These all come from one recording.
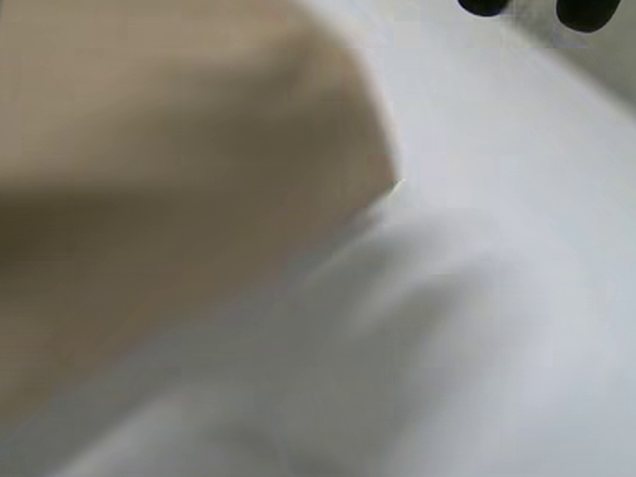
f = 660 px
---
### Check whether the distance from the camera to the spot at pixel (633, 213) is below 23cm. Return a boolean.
False

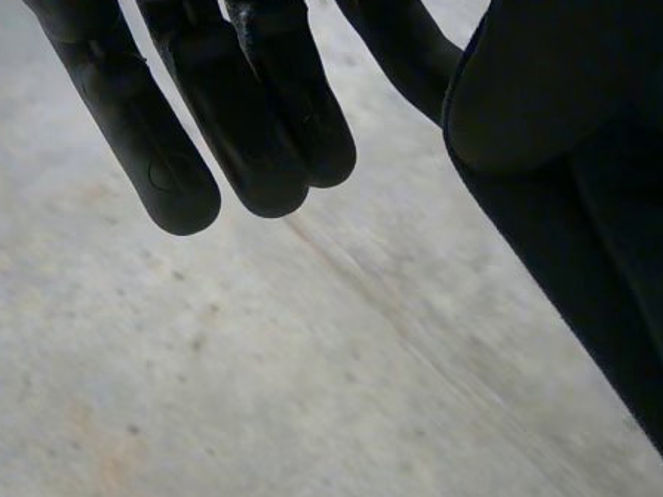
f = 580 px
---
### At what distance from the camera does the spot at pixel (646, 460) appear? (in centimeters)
About 49.7cm.

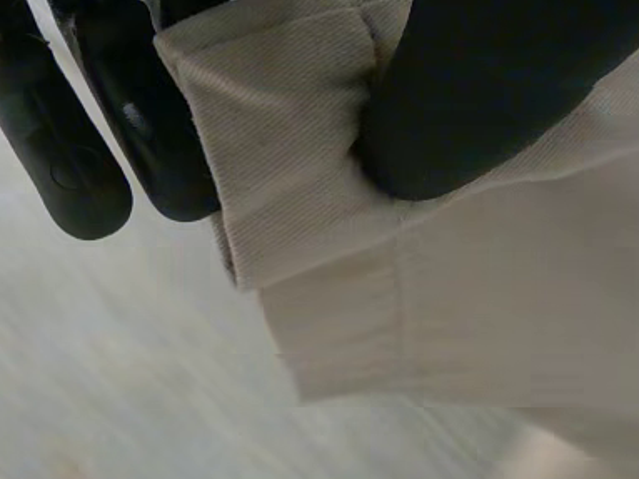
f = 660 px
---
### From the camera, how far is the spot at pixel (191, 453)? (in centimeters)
The spot at pixel (191, 453) sits about 52.1cm away.

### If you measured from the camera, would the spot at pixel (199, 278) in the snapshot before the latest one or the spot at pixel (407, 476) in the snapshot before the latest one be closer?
The nearer one is the spot at pixel (407, 476) in the snapshot before the latest one.

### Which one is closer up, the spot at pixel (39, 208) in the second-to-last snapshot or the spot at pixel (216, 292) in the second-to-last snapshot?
That would be the spot at pixel (216, 292) in the second-to-last snapshot.

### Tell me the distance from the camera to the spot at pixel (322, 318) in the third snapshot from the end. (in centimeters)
Maybe 20.5cm.

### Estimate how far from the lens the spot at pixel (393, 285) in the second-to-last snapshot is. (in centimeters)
Roughly 61.5cm from the viewpoint.

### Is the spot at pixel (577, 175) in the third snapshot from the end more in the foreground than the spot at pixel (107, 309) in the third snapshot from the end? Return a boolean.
False

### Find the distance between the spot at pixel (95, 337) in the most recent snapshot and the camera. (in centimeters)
Its depth is about 53.6cm.

